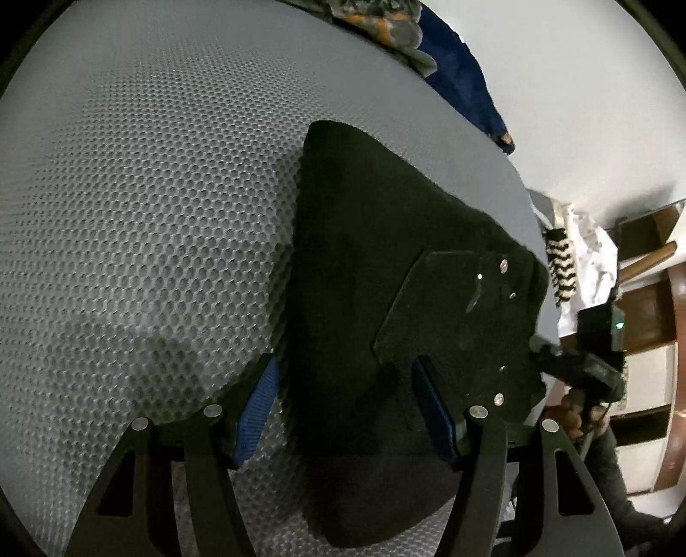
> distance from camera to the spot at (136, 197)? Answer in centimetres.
about 9.6 centimetres
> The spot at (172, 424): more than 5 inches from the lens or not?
nope
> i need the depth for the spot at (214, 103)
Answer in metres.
about 0.129 metres
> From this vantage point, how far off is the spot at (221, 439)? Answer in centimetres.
about 6.5 centimetres
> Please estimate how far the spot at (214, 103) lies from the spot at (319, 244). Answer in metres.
about 0.128 metres
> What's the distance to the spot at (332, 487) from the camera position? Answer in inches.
about 4.3 inches
